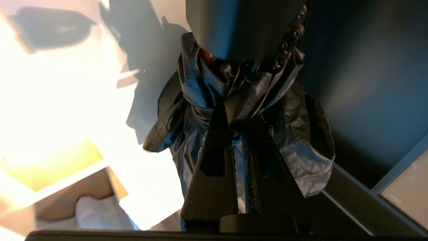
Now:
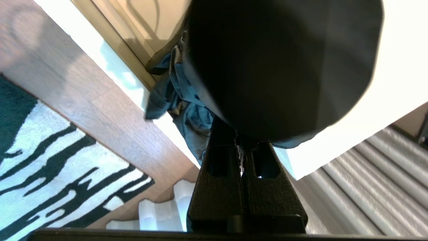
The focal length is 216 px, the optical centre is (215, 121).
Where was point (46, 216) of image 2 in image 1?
out of view
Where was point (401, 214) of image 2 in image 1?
out of view
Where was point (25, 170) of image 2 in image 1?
out of view
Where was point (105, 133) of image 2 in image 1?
out of view
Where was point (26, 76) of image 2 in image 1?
out of view
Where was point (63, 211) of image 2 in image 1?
out of view
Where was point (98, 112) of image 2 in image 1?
out of view
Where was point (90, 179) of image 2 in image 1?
out of view
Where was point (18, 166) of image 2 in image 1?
out of view
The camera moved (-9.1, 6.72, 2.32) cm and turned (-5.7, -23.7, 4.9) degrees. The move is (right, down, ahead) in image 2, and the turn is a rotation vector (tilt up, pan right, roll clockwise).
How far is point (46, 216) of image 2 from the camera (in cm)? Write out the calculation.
Same point in image 1: out of view, so can't triangulate
Depth by eye ≈ 78.0 cm
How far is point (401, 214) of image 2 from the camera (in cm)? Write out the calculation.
Same point in image 1: out of view, so can't triangulate
Depth by eye ≈ 52.6 cm
